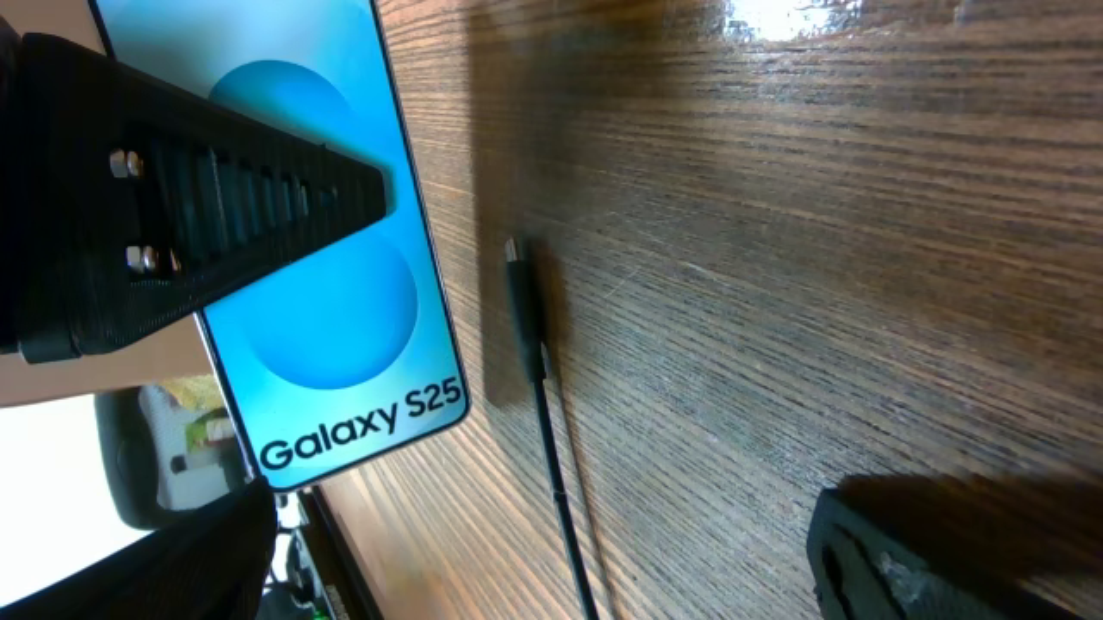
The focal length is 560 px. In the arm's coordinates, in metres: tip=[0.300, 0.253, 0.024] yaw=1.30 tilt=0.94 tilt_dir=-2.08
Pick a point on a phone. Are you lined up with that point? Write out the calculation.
Phone: at (331, 338)
Where the gripper would land if lowered vertically: (695, 447)
Gap right in the image: about -0.086 m
Gap up in the image: about 0.012 m
Image right, in the arm's axes = (cos(yaw), sin(yaw)) = (cos(1.30), sin(1.30)) = (0.267, 0.964)
Image up, in the arm's axes = (-sin(yaw), cos(yaw)) = (-0.964, 0.267)
Move = gap right * image right + gap up * image up = -0.086 * (0.267, 0.964) + 0.012 * (-0.964, 0.267) = (-0.035, -0.080) m
Target = tip + move = (0.300, 0.253) + (-0.035, -0.080) = (0.265, 0.173) m
Distance to move = sqrt((-0.035)^2 + (-0.080)^2) = 0.087 m
Lined up (within 0.02 m)? 0.087 >= 0.02, so no
